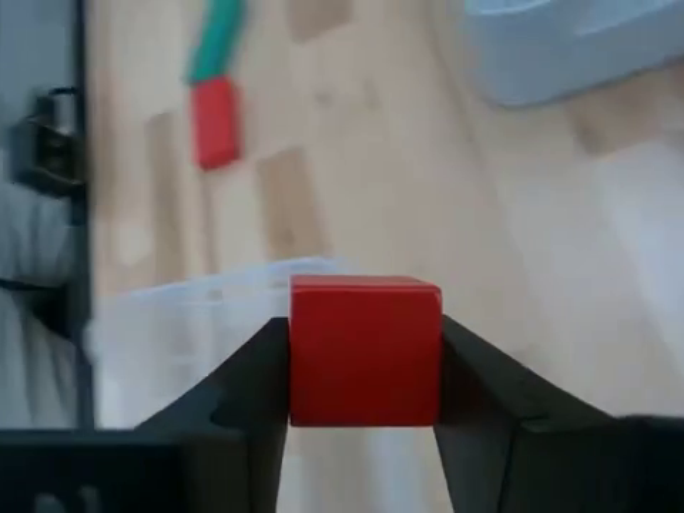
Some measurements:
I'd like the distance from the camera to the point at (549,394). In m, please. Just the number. 0.070
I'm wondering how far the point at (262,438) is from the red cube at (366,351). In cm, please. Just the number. 2.6
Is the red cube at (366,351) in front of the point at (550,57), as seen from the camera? yes
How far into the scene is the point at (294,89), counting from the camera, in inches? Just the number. 11.8
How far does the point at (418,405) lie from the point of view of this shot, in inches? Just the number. 3.5
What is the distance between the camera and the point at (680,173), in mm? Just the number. 213
